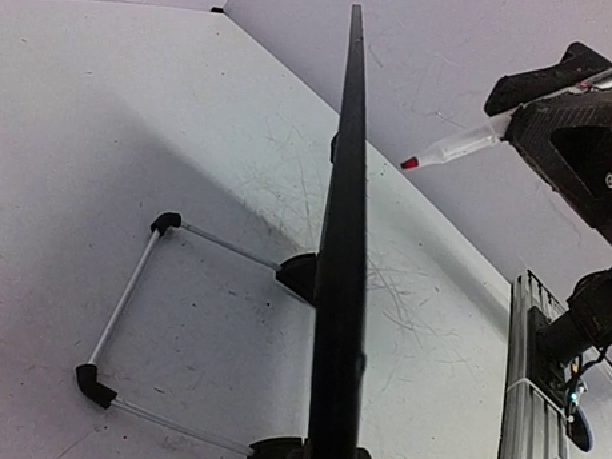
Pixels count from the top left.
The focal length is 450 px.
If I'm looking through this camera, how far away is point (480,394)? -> 43.0 centimetres.
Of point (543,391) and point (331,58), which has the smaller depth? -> Point (543,391).
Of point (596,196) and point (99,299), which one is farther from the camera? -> Point (99,299).
